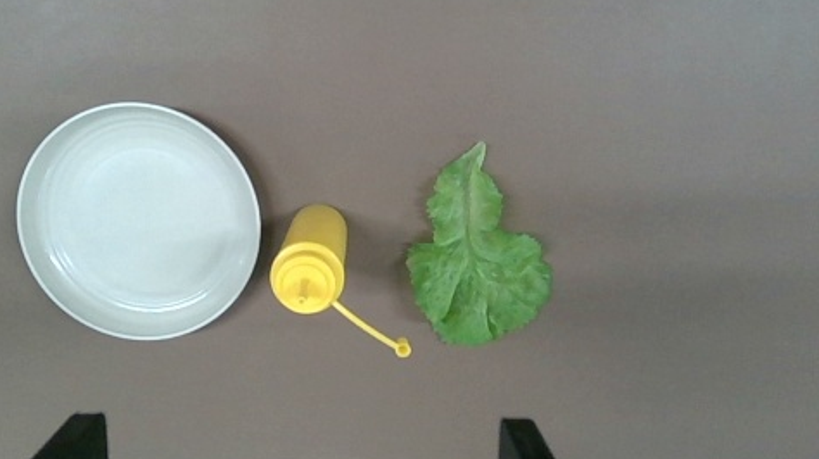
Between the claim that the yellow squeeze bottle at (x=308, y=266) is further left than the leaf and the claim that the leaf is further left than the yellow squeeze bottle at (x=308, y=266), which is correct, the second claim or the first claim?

the first claim

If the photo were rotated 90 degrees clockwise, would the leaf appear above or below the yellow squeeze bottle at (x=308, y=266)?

below

